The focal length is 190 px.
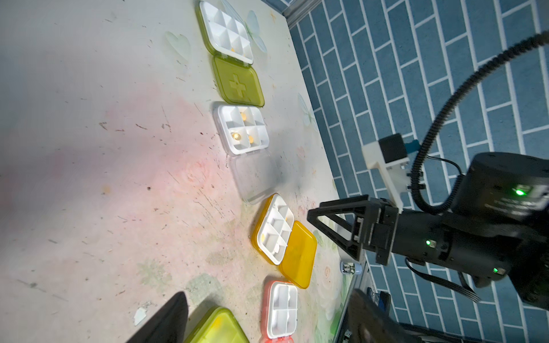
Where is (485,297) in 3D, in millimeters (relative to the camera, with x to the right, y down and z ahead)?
(591, 288, 519)

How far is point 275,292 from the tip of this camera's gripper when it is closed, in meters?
0.210

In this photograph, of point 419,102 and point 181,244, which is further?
point 419,102

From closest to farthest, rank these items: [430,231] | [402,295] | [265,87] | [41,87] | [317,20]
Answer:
[41,87]
[430,231]
[265,87]
[317,20]
[402,295]

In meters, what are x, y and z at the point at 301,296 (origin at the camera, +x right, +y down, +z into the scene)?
(0.062, 0.194, 0.354)

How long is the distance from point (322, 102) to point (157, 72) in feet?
1.648

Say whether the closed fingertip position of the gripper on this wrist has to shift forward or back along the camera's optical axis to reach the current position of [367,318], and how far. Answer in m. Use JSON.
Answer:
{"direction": "back", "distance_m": 0.019}

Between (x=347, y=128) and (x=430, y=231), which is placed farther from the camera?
(x=347, y=128)

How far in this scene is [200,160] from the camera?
240 millimetres

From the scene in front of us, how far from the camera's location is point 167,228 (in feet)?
0.644

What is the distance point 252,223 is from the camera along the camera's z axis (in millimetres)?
290

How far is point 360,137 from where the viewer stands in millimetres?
575

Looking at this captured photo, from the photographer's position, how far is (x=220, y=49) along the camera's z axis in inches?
11.13

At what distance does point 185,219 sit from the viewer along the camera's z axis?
0.695 ft

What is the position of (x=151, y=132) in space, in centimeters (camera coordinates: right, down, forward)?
(-12.2, -5.0, 20.1)

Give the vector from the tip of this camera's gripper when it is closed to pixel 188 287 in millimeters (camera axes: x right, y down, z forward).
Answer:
(-84, 51, 106)

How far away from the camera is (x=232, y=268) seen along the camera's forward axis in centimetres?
24.8

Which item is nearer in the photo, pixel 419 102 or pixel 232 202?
pixel 232 202

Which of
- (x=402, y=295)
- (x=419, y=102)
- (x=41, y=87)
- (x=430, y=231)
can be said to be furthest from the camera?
(x=402, y=295)

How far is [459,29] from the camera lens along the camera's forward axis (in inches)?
16.20

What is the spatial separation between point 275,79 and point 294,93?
0.082 m

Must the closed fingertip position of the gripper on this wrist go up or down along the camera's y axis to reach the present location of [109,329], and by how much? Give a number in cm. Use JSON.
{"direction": "down", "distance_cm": 5.6}

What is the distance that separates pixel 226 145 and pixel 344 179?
1.589 feet

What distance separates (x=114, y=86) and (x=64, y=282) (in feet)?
0.525

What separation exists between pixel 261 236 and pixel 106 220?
6.89 inches

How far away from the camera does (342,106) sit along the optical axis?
0.577 metres

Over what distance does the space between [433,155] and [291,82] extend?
40.6 centimetres
